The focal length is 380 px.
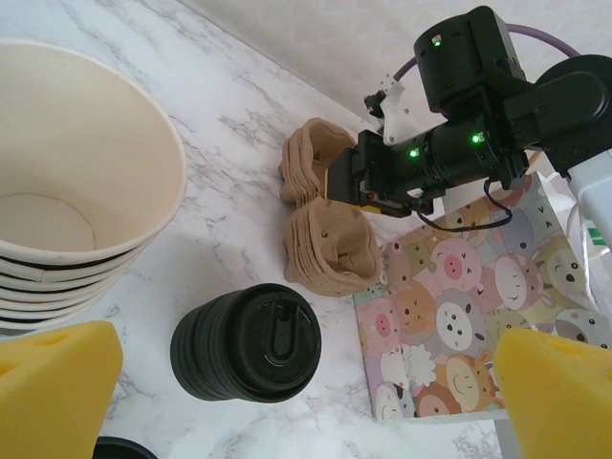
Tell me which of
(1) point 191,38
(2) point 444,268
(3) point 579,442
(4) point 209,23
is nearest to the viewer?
(3) point 579,442

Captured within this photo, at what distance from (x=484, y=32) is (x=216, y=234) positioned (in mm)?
309

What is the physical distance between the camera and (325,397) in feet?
1.398

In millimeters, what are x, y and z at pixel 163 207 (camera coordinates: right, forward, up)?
(-58, 154, 8)

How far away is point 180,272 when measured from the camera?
36.7 centimetres

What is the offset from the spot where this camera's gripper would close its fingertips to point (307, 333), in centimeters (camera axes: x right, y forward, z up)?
(0.1, 19.8, -5.3)

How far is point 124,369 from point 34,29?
0.334 metres

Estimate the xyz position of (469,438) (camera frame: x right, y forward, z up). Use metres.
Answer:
(0.256, 0.578, -0.329)

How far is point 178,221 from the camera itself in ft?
1.264

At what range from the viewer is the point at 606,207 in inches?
9.44

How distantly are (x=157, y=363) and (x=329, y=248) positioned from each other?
0.232 meters

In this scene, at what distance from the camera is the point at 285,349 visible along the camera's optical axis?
0.915 ft

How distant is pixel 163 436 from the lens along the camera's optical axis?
0.303 m

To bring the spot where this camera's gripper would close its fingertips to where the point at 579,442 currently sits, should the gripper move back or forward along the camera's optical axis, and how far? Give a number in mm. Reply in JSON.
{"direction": "back", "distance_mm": 28}

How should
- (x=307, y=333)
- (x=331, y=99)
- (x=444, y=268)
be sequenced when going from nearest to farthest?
1. (x=307, y=333)
2. (x=444, y=268)
3. (x=331, y=99)

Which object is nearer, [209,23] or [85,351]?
[85,351]

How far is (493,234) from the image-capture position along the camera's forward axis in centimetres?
37.2

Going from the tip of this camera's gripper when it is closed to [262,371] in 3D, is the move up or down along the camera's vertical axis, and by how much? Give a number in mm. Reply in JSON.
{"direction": "down", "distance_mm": 72}

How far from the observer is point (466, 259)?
393 mm

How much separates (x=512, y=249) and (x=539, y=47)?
1.529 ft

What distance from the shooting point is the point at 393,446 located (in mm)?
467

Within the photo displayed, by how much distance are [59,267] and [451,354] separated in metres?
0.380

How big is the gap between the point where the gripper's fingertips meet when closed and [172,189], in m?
0.094

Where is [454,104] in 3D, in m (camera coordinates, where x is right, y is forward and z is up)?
(0.121, 0.300, 0.099)

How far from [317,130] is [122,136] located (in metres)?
0.329

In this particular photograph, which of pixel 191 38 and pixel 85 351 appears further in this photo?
pixel 191 38

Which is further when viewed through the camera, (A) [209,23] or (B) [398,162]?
(A) [209,23]
